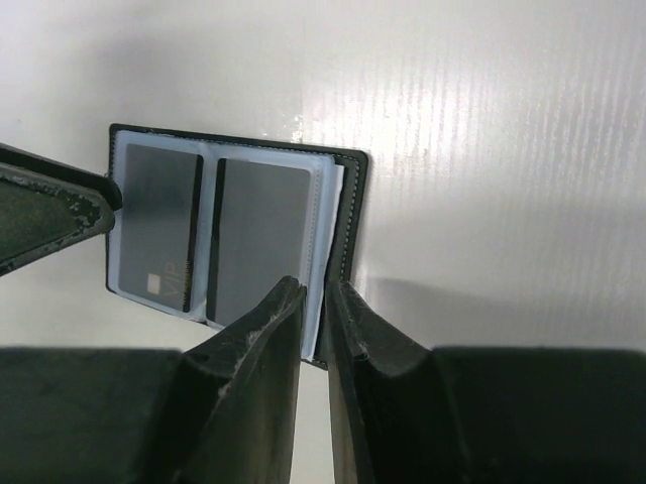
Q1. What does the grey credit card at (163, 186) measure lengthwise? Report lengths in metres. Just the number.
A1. 0.086

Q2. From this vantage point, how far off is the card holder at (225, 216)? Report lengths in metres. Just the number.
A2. 0.198

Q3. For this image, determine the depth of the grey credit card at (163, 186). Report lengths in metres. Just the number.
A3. 0.214

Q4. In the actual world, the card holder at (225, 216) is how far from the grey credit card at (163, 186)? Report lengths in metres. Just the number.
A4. 0.045

